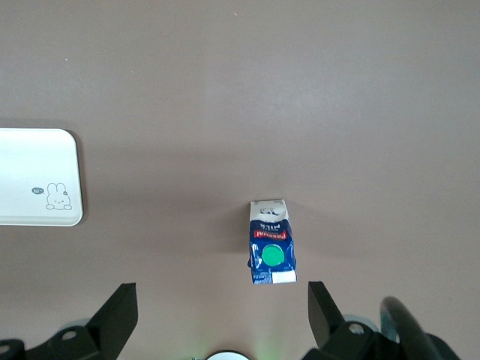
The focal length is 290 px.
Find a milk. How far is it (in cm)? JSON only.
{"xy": [271, 243], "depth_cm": 46.1}
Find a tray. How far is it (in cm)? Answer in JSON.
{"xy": [37, 176], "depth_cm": 63.4}
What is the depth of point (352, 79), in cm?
58.4
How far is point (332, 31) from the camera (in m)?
0.57
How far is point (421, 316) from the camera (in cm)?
69.3
